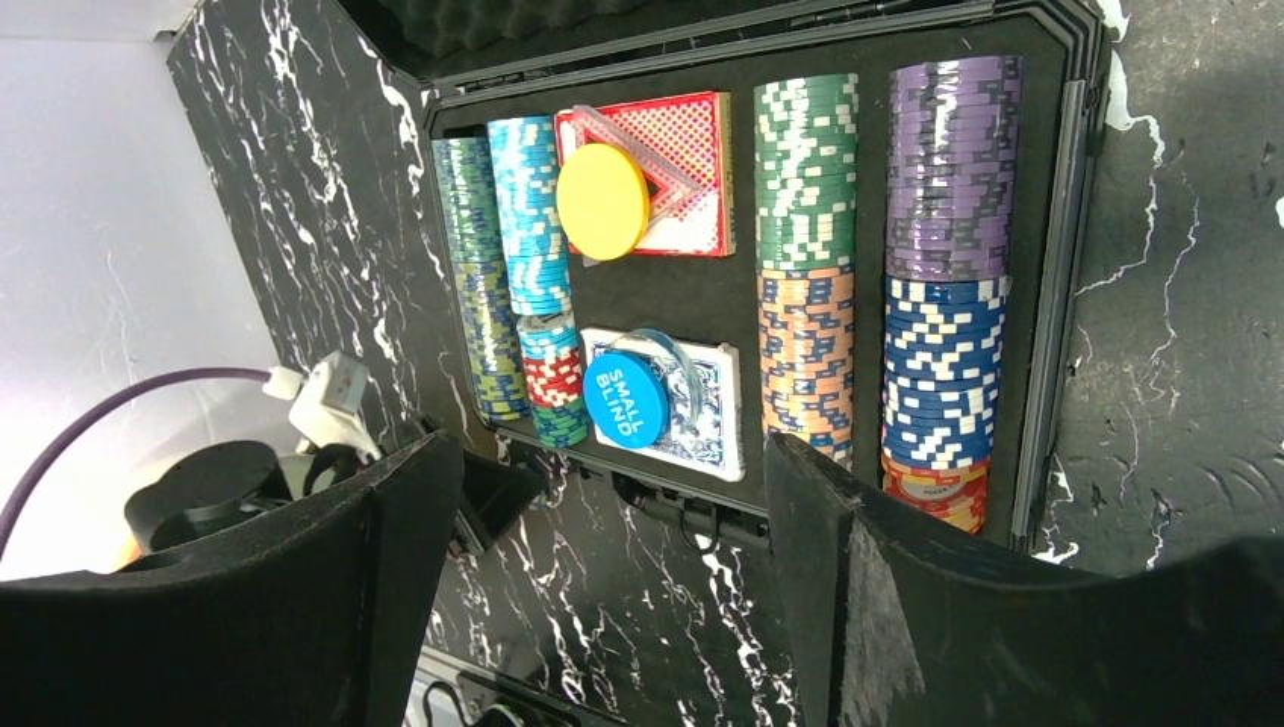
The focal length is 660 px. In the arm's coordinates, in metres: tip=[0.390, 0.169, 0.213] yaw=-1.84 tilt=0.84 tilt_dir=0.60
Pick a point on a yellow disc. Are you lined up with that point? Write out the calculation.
Yellow disc: pixel (603, 197)
Going straight down, the gripper lands at: (859, 312)
Error right in the picture ≈ -0.109 m
Error up in the picture ≈ 0.037 m
Picture right, in the arm's axes = (cos(yaw), sin(yaw)) = (cos(-1.84), sin(-1.84)) = (-0.266, -0.964)
Picture up, in the arm's axes = (-sin(yaw), cos(yaw)) = (0.964, -0.266)
Move = error right * picture right + error up * picture up = -0.109 * (-0.266, -0.964) + 0.037 * (0.964, -0.266) = (0.065, 0.095) m
New position = tip + move = (0.390, 0.169) + (0.065, 0.095) = (0.455, 0.264) m
Distance to move = sqrt(0.065^2 + 0.095^2) = 0.115 m
Lined up (within 0.02 m)? 0.115 >= 0.02, so no
